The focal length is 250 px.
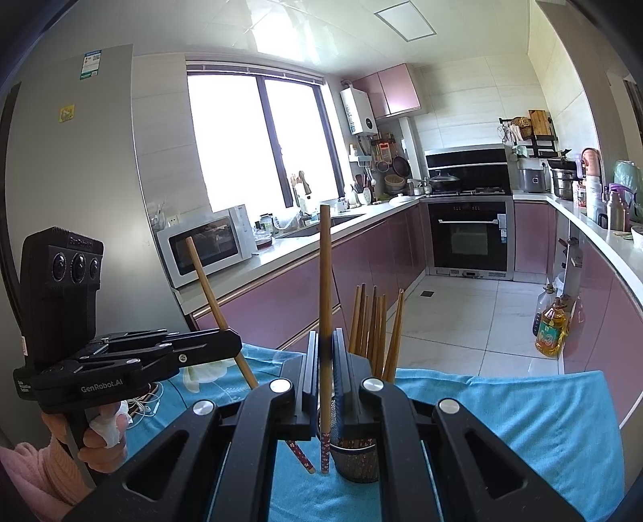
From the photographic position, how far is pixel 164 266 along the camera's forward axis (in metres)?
0.865

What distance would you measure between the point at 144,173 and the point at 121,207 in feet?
2.466

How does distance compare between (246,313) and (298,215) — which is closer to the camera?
(246,313)

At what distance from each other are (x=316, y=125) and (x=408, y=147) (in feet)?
3.494

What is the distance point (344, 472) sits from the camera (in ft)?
0.742

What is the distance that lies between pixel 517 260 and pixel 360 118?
6.735 feet

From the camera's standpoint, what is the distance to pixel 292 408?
0.072 meters

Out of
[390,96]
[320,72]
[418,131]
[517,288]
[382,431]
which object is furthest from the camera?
[418,131]

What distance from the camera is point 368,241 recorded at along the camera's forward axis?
1.532m

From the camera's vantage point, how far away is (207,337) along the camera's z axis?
141 millimetres

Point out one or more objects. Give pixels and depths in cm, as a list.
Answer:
- holder (357,461): 20.2 cm
- microwave (209,240): 95.9 cm

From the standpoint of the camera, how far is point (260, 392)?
0.246 feet

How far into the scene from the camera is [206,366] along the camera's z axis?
0.515 meters

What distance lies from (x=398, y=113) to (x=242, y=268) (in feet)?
7.711

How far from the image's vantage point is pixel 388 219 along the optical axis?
5.621 feet

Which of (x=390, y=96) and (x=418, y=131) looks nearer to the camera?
(x=390, y=96)

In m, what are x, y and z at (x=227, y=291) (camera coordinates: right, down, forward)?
(-0.352, 0.048, 0.861)

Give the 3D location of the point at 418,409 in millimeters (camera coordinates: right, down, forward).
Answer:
(33, 45, 72)
